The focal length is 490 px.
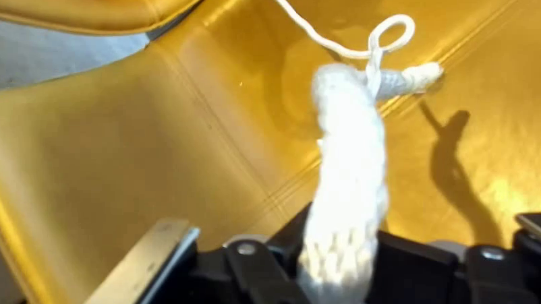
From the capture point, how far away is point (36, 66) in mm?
757

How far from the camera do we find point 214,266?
127 millimetres

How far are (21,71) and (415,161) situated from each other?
1.885 feet

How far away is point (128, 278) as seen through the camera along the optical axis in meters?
0.11

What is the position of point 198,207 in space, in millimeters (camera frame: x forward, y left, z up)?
(446, 66, -51)

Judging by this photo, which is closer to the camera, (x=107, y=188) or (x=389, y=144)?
(x=107, y=188)

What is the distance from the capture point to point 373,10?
1.633 feet

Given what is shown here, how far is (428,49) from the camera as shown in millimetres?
488

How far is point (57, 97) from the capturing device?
1.253 feet

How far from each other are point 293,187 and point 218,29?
0.18 m

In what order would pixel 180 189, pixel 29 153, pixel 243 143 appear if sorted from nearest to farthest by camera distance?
pixel 29 153 → pixel 180 189 → pixel 243 143

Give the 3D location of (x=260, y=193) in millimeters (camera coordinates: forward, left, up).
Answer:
(514, 11, -44)

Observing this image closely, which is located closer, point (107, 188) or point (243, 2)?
point (107, 188)

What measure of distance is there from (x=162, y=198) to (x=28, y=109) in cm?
12.8

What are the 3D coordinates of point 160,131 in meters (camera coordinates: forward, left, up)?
(0.459, 0.104, 0.019)

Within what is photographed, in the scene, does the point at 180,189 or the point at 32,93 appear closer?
the point at 32,93

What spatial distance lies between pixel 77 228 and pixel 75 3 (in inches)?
8.87

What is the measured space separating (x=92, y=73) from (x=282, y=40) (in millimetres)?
197

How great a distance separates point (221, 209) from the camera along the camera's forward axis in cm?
47.2

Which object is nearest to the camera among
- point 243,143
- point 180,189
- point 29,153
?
point 29,153

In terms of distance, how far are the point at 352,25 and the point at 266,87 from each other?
104mm

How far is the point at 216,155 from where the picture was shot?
19.88 inches

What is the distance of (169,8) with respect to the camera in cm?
52.4
